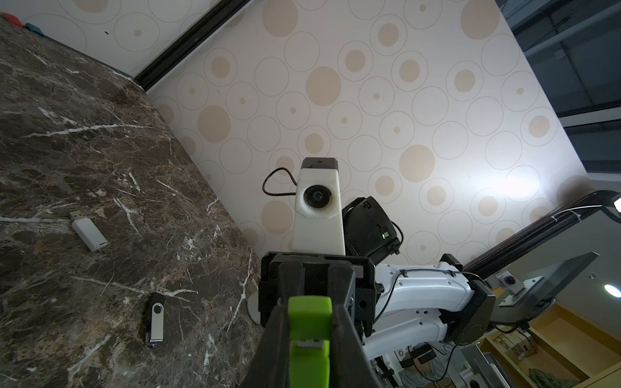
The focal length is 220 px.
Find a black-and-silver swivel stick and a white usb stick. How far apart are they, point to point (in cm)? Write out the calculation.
Black-and-silver swivel stick: at (156, 317), depth ≈ 28.5 cm
White usb stick: at (88, 233), depth ≈ 27.4 cm
Difference in the image plane ≈ 13.2 cm
Depth difference = 28.5 - 27.4 = 1.1 cm
Straight-line distance = √(difference in the image plane² + depth difference²) = √(13.2² + 1.1²) = 13.2 cm
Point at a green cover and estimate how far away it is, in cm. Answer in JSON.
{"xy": [309, 311], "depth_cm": 8.5}
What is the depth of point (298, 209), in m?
0.168
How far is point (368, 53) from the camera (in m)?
0.628
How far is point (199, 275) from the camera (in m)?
0.407
